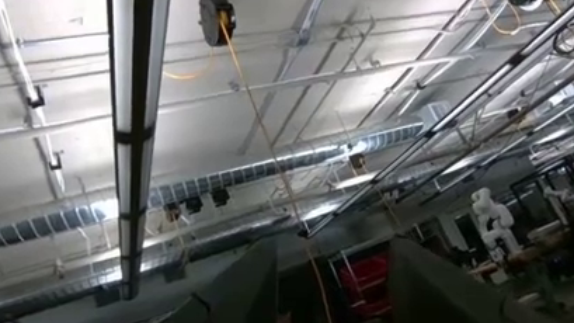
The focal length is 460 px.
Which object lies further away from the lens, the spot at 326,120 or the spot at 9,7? the spot at 326,120
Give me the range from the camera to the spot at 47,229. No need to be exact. 3.6 meters
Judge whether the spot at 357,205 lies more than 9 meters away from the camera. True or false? false
